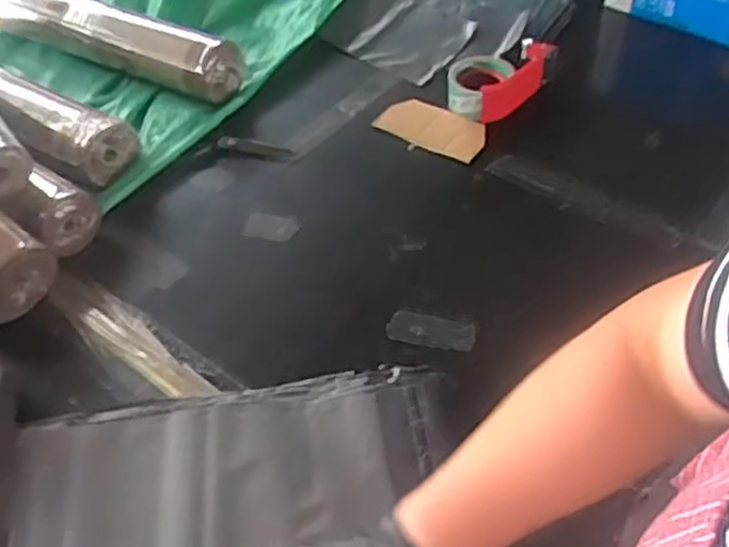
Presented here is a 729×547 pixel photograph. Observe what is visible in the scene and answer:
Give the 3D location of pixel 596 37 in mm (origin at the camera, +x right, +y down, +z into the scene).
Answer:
(364, -370, 1203)

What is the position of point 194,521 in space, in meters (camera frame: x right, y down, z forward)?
(-0.156, 0.228, 0.699)

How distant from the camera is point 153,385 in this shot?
0.80 meters

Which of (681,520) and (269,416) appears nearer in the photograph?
(681,520)

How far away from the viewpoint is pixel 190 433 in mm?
739

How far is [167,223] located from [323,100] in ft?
1.03

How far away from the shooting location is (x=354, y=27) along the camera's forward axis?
1232 mm

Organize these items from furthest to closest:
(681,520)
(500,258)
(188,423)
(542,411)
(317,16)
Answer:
(317,16)
(500,258)
(188,423)
(542,411)
(681,520)

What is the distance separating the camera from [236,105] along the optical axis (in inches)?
43.98

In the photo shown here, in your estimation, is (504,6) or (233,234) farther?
(504,6)

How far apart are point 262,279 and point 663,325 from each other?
0.55m

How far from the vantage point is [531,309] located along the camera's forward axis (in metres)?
0.88

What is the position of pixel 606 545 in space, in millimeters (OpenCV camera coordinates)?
(210, 235, 663)

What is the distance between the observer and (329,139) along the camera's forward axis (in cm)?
108.9

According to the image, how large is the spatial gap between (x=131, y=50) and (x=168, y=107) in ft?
0.41

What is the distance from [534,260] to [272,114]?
0.44 metres

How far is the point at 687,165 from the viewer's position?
3.369ft

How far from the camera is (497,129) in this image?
107.3 centimetres

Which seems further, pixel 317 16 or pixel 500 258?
pixel 317 16

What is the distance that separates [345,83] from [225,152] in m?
0.23

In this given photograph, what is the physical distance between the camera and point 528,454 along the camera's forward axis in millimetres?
472

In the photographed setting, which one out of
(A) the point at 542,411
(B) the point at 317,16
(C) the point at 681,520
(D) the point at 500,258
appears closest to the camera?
(C) the point at 681,520

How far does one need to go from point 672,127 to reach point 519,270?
36.9 centimetres
